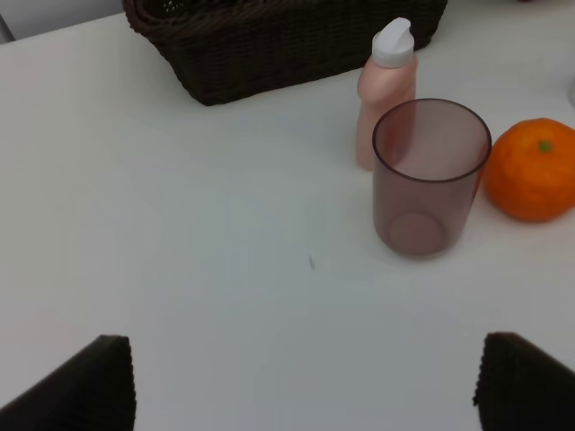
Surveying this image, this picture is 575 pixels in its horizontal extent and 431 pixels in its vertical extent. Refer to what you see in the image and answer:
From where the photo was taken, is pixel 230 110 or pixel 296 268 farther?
pixel 230 110

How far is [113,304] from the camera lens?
0.394 meters

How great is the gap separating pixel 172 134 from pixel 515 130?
0.924ft

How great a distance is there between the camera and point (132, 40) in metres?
0.569

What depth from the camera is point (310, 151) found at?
467mm

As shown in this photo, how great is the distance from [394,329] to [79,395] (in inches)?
11.96

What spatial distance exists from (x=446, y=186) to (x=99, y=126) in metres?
0.323

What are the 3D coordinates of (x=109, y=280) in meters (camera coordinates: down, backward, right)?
(0.050, -0.405, -0.131)

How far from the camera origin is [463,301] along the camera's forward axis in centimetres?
37.9

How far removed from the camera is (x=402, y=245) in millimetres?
386

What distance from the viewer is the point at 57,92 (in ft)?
1.734

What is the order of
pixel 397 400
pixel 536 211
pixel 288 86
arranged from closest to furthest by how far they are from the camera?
1. pixel 397 400
2. pixel 536 211
3. pixel 288 86

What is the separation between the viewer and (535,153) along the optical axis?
38.6cm

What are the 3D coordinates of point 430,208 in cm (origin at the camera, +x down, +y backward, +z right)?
(-0.2, -34.1, 9.0)

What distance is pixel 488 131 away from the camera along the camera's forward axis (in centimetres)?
33.2

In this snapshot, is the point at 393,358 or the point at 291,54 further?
the point at 291,54

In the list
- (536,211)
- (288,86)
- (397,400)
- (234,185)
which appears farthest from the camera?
(288,86)

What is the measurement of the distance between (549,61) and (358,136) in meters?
0.218

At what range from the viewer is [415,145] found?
38.5cm

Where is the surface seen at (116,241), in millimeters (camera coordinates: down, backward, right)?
(23, -424, -132)

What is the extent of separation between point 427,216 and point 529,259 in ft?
0.331

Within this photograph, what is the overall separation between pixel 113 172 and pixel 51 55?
18.5 cm

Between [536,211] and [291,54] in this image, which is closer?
[536,211]
